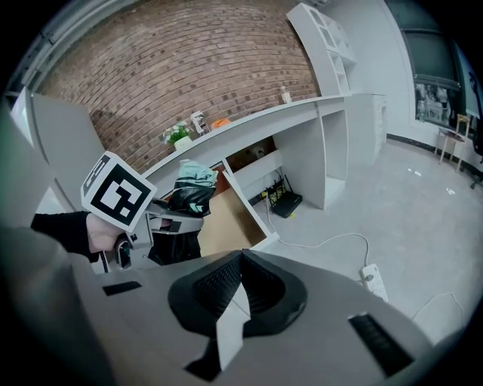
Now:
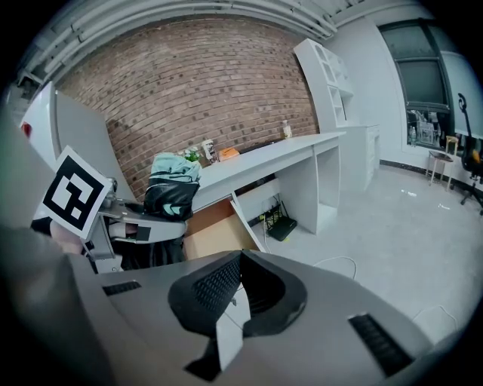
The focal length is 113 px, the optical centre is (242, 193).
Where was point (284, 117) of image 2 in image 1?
[282, 83]
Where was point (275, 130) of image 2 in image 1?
[272, 97]
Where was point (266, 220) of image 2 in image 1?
[269, 197]
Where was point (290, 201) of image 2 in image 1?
[293, 175]
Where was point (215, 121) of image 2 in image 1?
[204, 91]
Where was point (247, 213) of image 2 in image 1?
[248, 191]
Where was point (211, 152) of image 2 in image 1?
[202, 125]
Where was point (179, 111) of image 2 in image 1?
[164, 87]
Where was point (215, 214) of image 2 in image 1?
hidden
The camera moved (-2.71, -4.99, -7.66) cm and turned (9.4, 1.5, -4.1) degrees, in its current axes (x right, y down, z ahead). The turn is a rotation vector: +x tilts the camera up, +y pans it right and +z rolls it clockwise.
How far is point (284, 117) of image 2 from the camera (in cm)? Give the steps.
Match in image 1: (282, 83)
Lens distortion: too large to triangulate
Depth ≈ 101.9 cm
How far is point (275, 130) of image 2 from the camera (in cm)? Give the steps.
Match in image 1: (272, 97)
Lens distortion: too large to triangulate
Depth ≈ 102.1 cm
